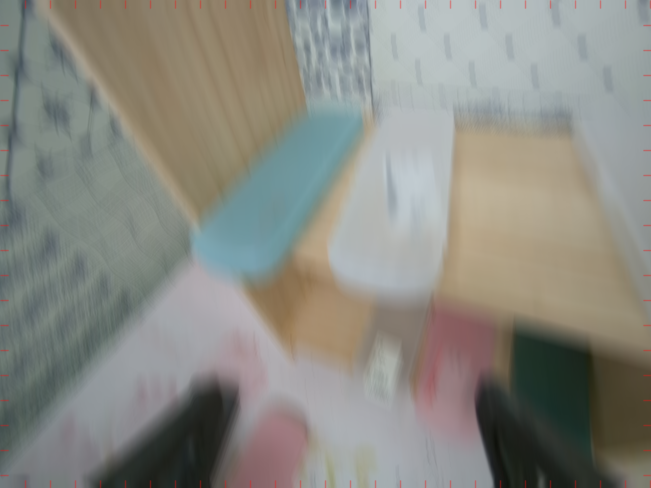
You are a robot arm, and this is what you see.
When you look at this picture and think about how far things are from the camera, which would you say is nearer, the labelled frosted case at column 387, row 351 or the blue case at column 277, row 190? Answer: the blue case
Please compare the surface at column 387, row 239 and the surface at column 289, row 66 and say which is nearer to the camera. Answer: the surface at column 387, row 239
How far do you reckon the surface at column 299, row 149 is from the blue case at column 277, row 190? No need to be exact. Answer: 0.06 m
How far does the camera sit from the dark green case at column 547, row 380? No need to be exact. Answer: 0.28 m
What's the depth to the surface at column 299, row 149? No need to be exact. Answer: 0.26 m
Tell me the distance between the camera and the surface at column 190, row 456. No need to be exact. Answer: 0.09 m
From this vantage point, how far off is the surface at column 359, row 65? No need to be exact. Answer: 0.39 m
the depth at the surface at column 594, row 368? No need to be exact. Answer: 0.28 m
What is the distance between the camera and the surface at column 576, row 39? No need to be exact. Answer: 0.26 m
